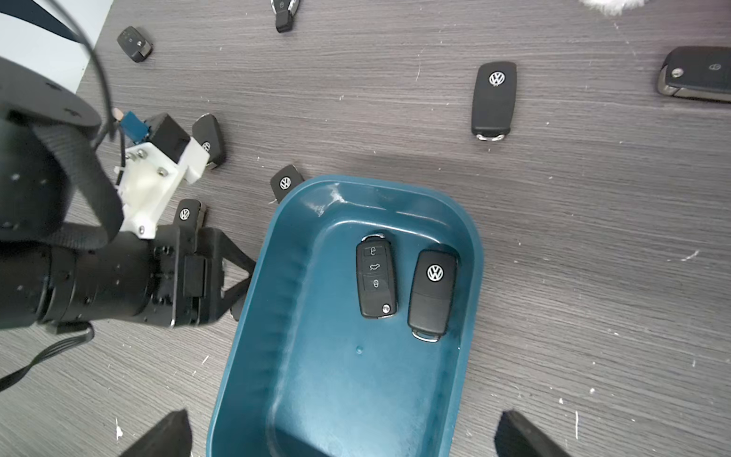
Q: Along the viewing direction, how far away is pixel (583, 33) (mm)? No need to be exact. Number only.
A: 300
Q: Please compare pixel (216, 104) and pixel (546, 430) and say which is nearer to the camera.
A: pixel (546, 430)
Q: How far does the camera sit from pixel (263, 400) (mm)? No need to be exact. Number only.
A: 273
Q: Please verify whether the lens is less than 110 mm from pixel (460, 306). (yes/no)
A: No
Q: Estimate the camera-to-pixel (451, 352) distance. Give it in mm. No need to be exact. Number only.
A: 243
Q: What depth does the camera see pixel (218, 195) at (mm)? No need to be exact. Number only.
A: 377
